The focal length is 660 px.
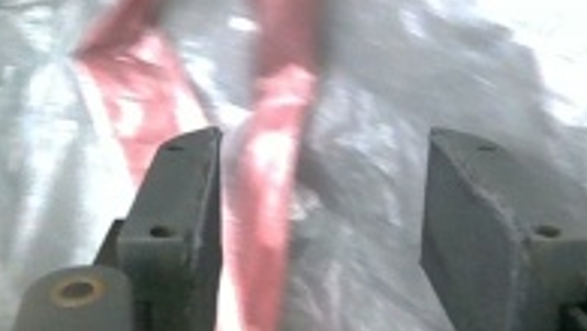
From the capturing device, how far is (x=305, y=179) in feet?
0.519

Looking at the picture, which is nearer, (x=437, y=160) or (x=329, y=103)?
(x=437, y=160)

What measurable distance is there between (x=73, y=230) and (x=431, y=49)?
0.316 ft

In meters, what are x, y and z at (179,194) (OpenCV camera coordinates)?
(-0.015, 0.004, 0.084)

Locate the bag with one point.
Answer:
(534, 7)

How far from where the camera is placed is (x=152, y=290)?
0.074 m

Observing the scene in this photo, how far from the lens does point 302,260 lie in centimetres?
15.5

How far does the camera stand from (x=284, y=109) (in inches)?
6.20

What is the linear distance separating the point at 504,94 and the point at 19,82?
11.6 centimetres

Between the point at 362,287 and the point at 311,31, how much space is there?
0.062 metres

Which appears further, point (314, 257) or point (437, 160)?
point (314, 257)

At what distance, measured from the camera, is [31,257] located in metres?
0.164

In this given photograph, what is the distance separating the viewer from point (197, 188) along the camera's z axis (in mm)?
85

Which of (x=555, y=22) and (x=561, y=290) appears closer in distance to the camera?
(x=561, y=290)

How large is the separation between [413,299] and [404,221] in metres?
0.017

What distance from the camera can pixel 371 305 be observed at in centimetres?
15.0

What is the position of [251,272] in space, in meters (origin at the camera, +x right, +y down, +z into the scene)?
(-0.010, 0.024, 0.147)

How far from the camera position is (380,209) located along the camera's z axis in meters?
0.154
